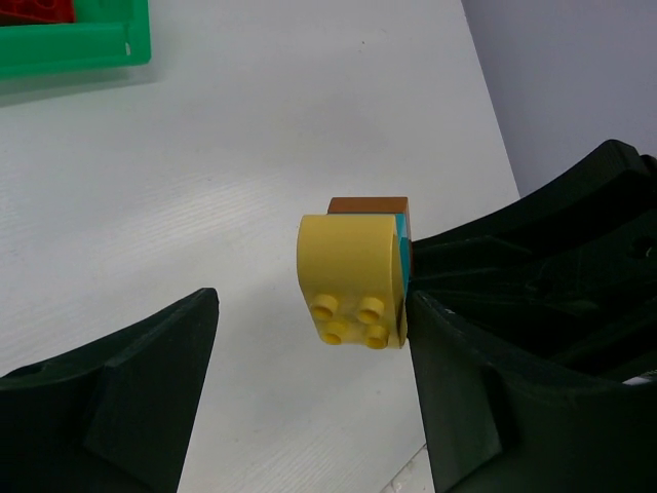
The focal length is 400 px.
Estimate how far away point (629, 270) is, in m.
0.122
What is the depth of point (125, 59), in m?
0.273
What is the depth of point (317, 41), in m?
0.406
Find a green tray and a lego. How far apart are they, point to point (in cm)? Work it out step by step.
Green tray: at (110, 33), depth: about 25.5 cm
Lego: at (347, 252), depth: about 12.8 cm
Difference across the image: about 20.2 cm
Depth difference = 25.5 - 12.8 = 12.7 cm
Total distance = sqrt(difference across the image^2 + depth difference^2) = sqrt(20.2^2 + 12.7^2) = 23.9 cm
